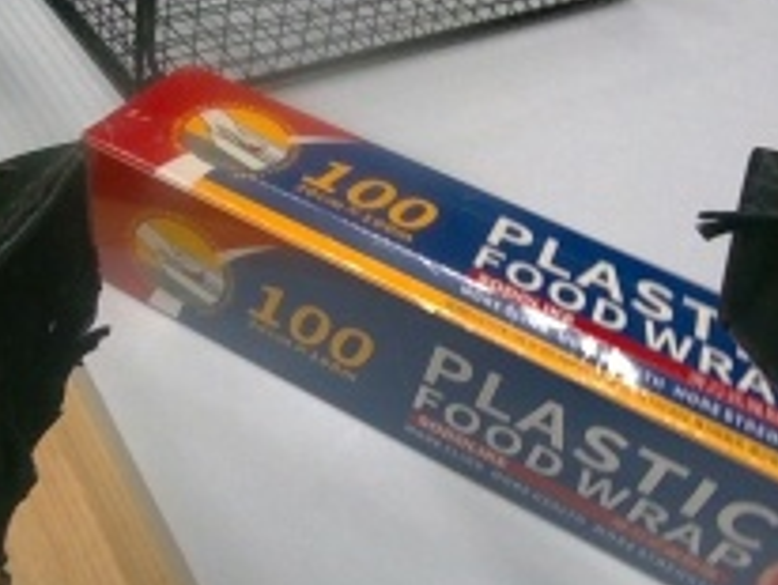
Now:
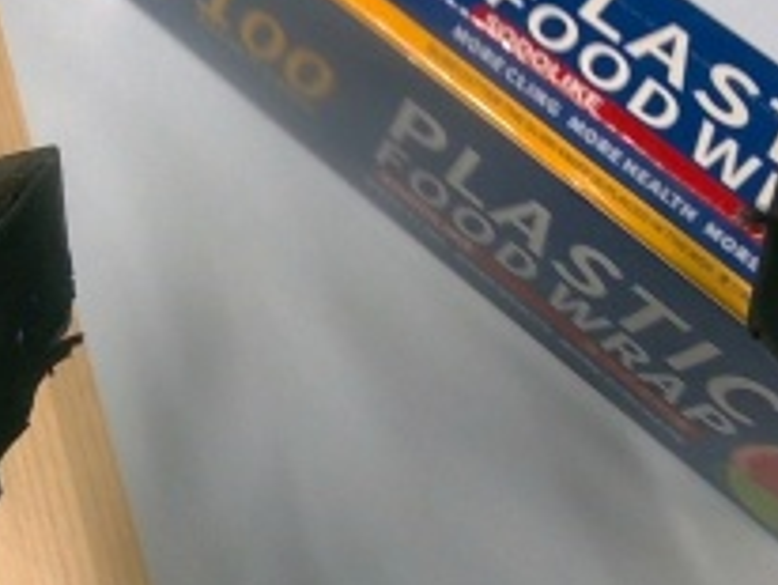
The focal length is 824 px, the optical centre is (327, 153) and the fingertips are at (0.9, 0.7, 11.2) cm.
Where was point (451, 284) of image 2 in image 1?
[491, 503]
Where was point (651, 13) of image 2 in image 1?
[584, 256]
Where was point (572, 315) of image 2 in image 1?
[598, 497]
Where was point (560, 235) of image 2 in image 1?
[574, 424]
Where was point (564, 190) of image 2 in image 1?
[567, 385]
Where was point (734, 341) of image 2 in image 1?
[722, 469]
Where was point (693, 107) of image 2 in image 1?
[634, 312]
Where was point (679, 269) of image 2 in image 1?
[665, 424]
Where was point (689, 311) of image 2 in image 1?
[683, 456]
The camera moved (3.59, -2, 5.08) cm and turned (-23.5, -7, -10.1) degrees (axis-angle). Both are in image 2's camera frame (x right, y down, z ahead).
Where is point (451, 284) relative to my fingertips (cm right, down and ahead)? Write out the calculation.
Match in image 1: (491, 503)
Lens distortion: small
Corrected for the turn = (491, 503) rotated by (23.5, 7, 10.1) degrees = (548, 181)
Parallax in y = 181 − 284 = -103 px
Pixels from centre = 181 − 153 = 28 px
Depth = (focal length × move down − pixels from centre × move ahead) / parallax = (824 × (-2) − 28 × 5.08) / (-103) = (-1648 − 142.24) / (-103) = -1790.24 / (-103) = 17.4 cm
Right of the camera = (x − centre x) × depth / focal length = (451 − 327) × 17.4 / 824 = 2.6 cm
Down from the camera = (y − centre y) × depth / focal length = (284 − 153) × 17.4 / 824 = 2.8 cm
Offset = (right, down, depth) − fingertips = (2.6, 2.8, 17.4) − (0.9, 0.7, 11.2) = (1.7, 2.1, 6.2) cm
Between the fingers? no
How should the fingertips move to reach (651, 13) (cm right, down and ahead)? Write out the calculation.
Match in image 1: (584, 256)
Lens distortion: small
Corrected for the turn = (584, 256) rotated by (23.5, 7, 10.1) degrees = (715, -33)
Parallax in x = 715 − 651 = 64 px
Pixels from centre = 715 − 327 = 388 px
Depth = (focal length × move right − pixels from centre × move ahead) / parallax = (824 × 3.59 − 388 × 5.08) / 64 = (2958.16 − 1971.04) / 64 = 987.12 / 64 = 15.4 cm
Right of the camera = (x − centre x) × depth / focal length = (651 − 327) × 15.4 / 824 = 6.1 cm
Down from the camera = (y − centre y) × depth / focal length = (13 − 153) × 15.4 / 824 = -2.6 cm
Offset = (right, down, depth) − fingertips = (6.1, -2.6, 15.4) − (0.9, 0.7, 11.2) = (5.2, -3.3, 4.2) cm
Between the fingers? no
